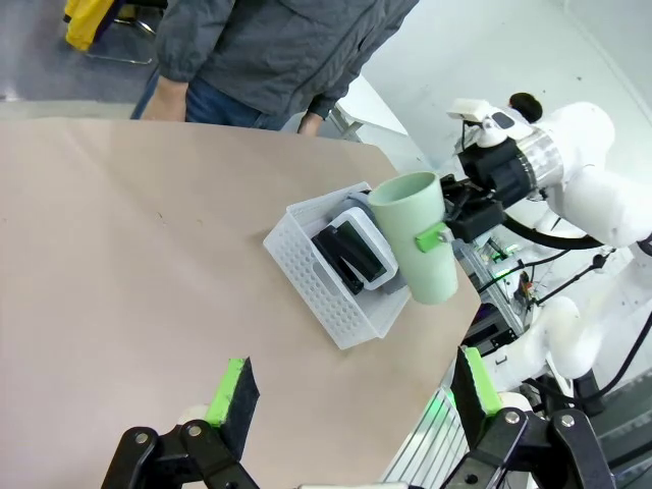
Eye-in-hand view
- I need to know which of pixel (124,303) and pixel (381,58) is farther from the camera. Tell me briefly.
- That's pixel (381,58).
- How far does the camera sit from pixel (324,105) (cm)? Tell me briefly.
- Around 87.5 cm.
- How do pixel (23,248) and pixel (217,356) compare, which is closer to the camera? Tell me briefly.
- I'd say pixel (23,248).
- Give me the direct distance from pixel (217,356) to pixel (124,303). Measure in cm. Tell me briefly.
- Roughly 11.3 cm in a straight line.
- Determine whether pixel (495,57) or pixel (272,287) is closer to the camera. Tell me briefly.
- Pixel (272,287) is closest.
